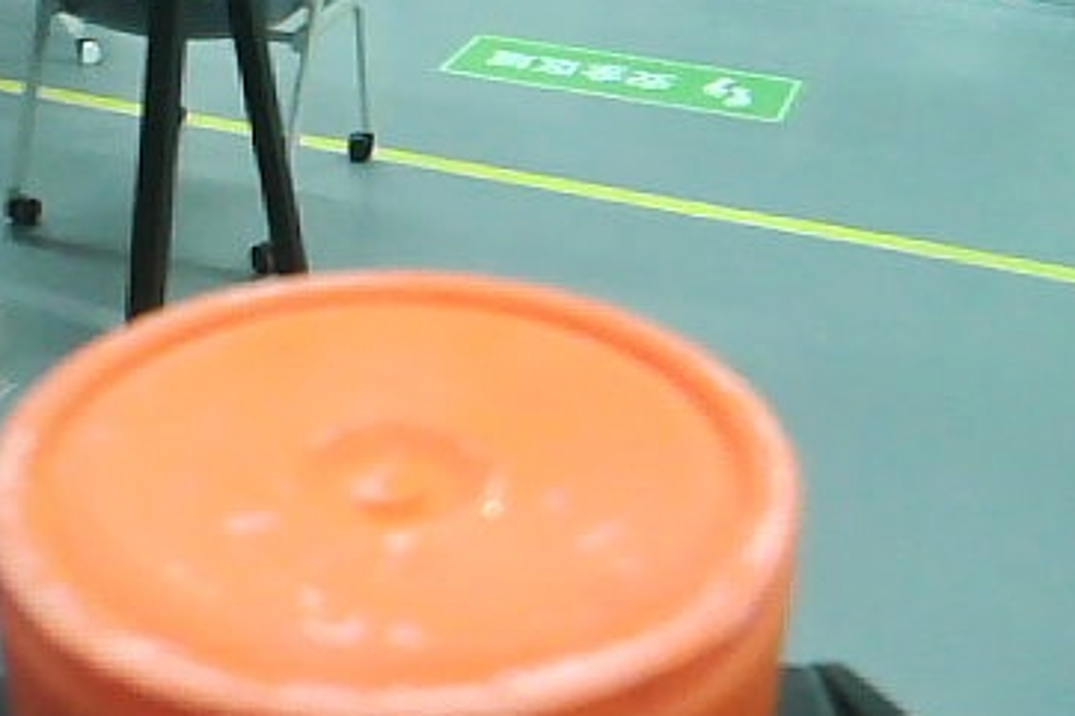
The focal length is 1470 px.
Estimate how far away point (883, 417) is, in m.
2.125
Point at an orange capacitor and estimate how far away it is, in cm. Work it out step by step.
Pixel: (390, 598)
Edges: (10, 699), (776, 699)
Span in pixels = 776 − 10 = 766 px
True span ≈ 4.1 cm
Distance from the camera = focal length × true span / span in pixels = 1470 × 4.1 / 766 = 7.9 cm
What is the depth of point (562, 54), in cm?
350.0
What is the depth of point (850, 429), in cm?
210.1
